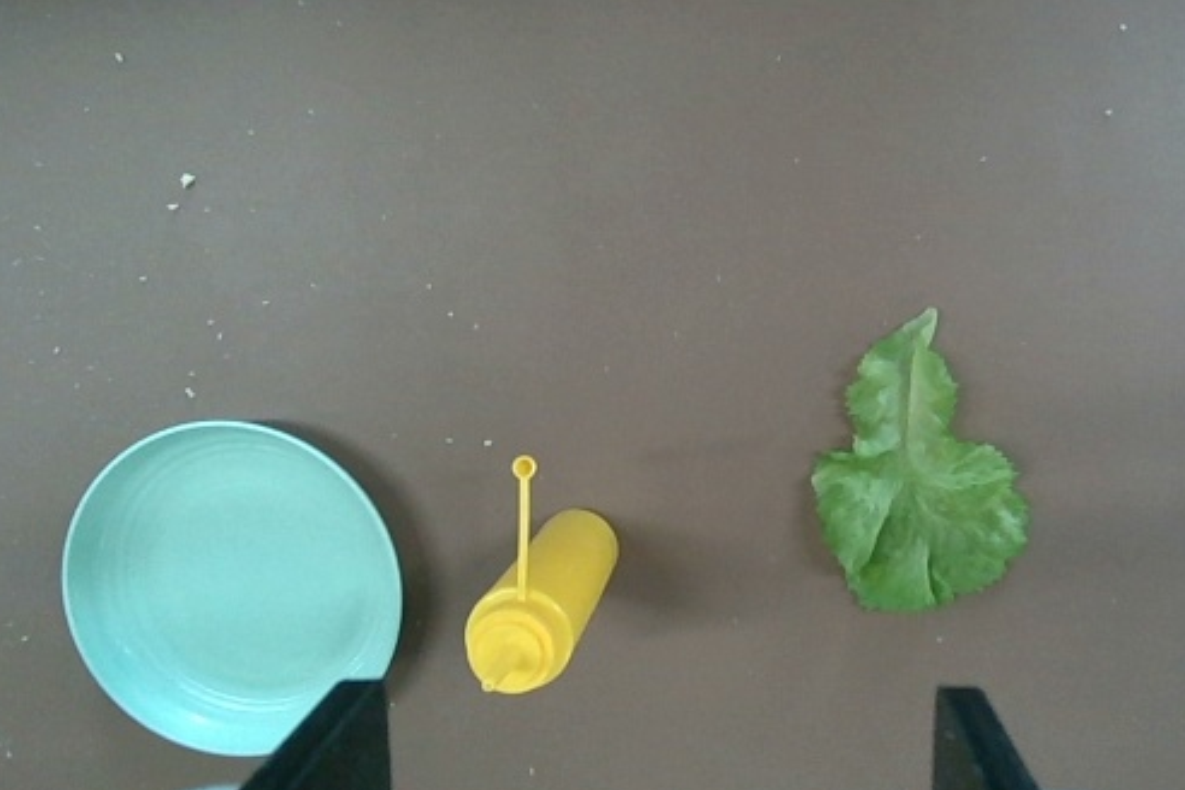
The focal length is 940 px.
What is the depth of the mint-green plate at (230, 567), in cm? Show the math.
Physical size ≈ 19.3 cm
Opposite edges: (92, 673), (360, 490)
Size in pixels = √((360 − 92)² + (673 − 490)²) = 325 px
Distance from the camera = focal length × physical size / size in pixels = 940 × 19.3 / 325 = 55.8 cm
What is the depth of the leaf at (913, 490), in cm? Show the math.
Physical size ≈ 13.7 cm
Opposite edges: (858, 379), (963, 590)
Size in pixels = √((963 − 858)² + (590 − 379)²) = 236 px
Distance from the camera = focal length × physical size / size in pixels = 940 × 13.7 / 236 = 54.6 cm
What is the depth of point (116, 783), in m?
0.572
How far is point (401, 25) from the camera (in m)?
0.518
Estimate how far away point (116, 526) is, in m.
0.538
